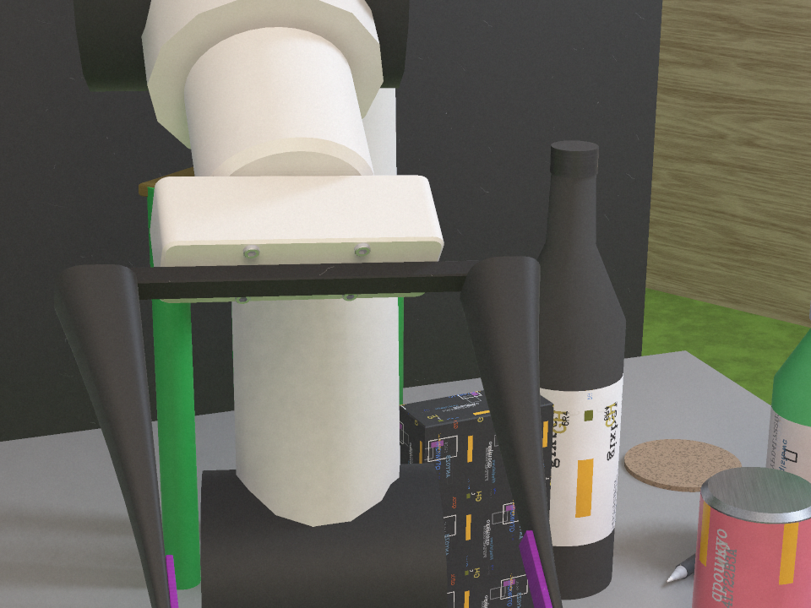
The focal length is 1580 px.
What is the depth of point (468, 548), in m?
0.938
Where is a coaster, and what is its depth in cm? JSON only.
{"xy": [677, 464], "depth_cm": 125.4}
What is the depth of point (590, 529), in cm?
104.3
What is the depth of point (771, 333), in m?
4.166
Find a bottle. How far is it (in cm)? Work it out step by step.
Location: (579, 375)
Opposite edges: (577, 141), (588, 596)
Span in the image = √((588 - 577)² + (596 - 141)²) = 455 px
Physical span ≈ 30.5 cm
Depth = focal length · physical span / span in the image = 1580 · 30.5 / 455 = 105.9 cm
